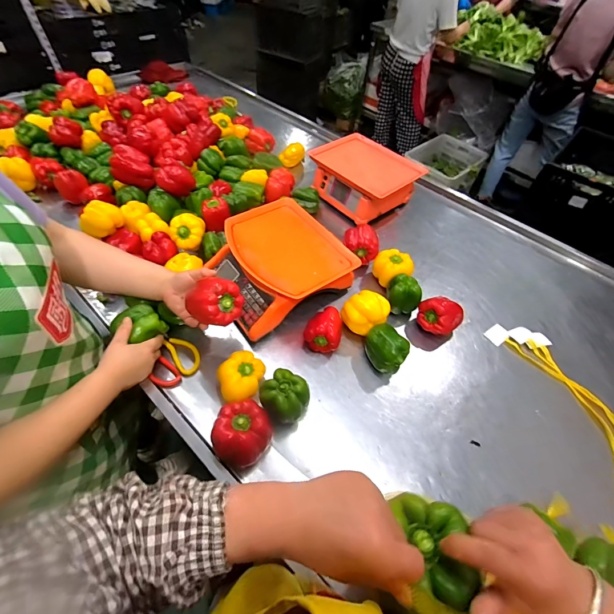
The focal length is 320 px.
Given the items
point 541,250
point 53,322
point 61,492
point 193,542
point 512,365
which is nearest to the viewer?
point 193,542

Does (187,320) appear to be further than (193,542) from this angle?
Yes

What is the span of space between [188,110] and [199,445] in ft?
3.224

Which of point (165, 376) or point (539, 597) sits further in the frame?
point (165, 376)

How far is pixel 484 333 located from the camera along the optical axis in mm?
753

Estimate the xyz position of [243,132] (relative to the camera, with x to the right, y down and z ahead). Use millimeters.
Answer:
(-234, -644, 1167)

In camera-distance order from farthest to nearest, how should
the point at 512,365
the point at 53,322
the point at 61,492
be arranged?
1. the point at 512,365
2. the point at 61,492
3. the point at 53,322

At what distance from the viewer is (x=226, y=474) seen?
52.1cm

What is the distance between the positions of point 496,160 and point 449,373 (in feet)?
6.971

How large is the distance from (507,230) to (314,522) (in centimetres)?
104.7

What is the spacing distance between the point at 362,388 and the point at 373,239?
0.372 m

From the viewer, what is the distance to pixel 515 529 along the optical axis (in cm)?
28.6

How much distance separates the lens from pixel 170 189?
0.820 meters

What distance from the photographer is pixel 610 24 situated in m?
1.578

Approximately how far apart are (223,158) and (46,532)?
1030mm

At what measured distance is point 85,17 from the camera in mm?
1313

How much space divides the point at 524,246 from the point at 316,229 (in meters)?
0.648

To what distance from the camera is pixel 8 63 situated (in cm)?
125.4

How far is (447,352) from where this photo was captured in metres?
0.714

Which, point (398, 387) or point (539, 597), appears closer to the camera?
point (539, 597)

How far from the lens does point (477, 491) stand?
54.9cm

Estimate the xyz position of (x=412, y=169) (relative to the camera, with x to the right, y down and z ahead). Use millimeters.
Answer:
(319, -418, 961)

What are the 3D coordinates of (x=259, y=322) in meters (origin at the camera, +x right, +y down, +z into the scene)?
(-0.101, 0.032, 0.671)
